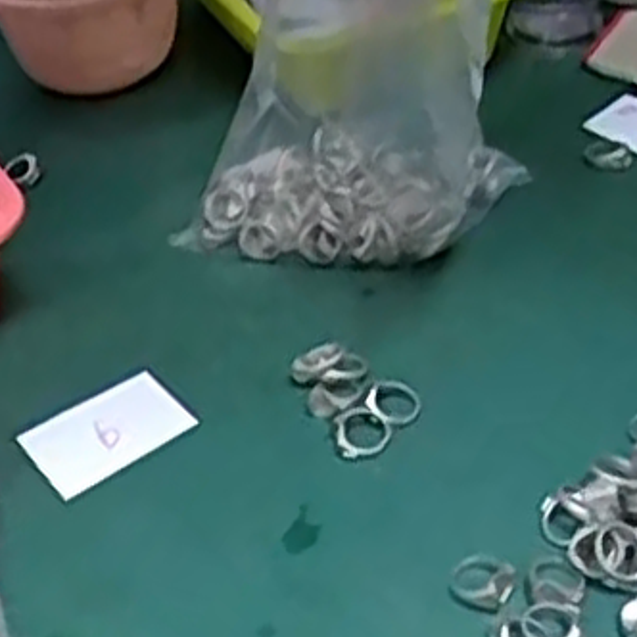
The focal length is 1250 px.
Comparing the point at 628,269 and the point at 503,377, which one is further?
the point at 628,269

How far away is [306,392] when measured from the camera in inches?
24.95

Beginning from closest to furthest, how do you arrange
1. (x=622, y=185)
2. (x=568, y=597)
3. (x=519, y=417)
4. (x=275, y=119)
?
(x=568, y=597) < (x=519, y=417) < (x=275, y=119) < (x=622, y=185)

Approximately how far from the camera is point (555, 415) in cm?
60.6

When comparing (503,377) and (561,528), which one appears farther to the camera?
(503,377)

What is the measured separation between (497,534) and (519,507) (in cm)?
1.8

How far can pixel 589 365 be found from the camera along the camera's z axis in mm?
647

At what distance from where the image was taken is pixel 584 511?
0.55 meters

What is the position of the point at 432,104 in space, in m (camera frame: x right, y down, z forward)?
(0.062, -0.117, 0.680)

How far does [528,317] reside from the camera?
67.6 centimetres

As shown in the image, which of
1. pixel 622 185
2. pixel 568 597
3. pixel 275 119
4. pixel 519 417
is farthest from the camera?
pixel 622 185

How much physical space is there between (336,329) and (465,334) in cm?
6.8

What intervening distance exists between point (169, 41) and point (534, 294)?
0.34m

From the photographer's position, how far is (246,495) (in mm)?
589

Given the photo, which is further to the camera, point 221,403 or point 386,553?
point 221,403

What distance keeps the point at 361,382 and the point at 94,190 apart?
26.8 centimetres

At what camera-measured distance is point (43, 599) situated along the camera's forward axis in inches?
21.85

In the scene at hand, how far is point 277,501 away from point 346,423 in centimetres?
5.5

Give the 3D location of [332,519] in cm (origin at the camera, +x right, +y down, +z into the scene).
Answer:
(0.7, 9.1, 57.4)

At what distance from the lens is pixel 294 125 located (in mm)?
689

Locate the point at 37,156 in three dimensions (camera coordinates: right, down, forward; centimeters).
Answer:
(-19.0, -10.9, 84.2)

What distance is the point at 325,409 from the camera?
2.038 ft

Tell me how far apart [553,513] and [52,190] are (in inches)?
16.08
